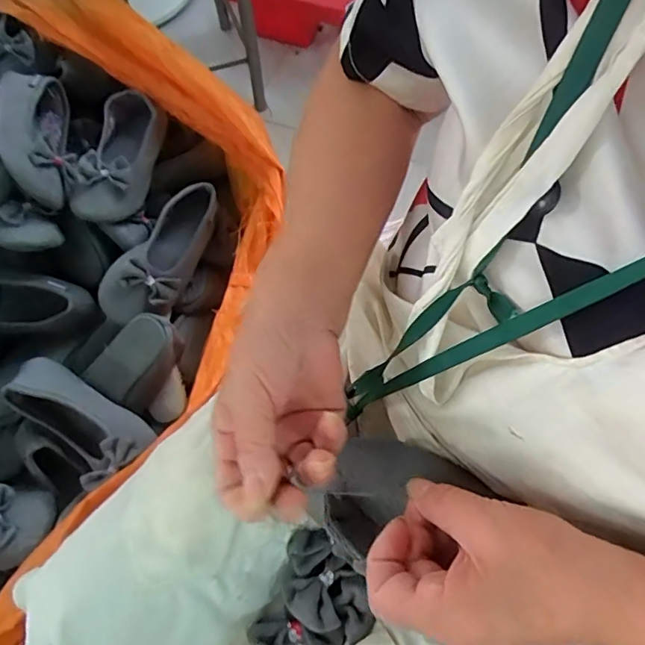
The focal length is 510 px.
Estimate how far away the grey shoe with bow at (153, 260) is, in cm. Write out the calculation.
Opposite edges: (215, 192), (105, 316)
Actual size ≈ 23.6 cm
Apparent size = sqrt((215 - 105)^2 + (316 - 192)^2) = 166 px
Depth = focal length * actual size / apparent size = 510 * 23.6 / 166 = 72.5 cm
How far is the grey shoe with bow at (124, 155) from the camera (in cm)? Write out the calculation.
Opposite edges: (135, 89), (95, 222)
Actual size ≈ 20.9 cm
Apparent size = sqrt((135 - 95)^2 + (222 - 89)^2) = 139 px
Depth = focal length * actual size / apparent size = 510 * 20.9 / 139 = 76.7 cm
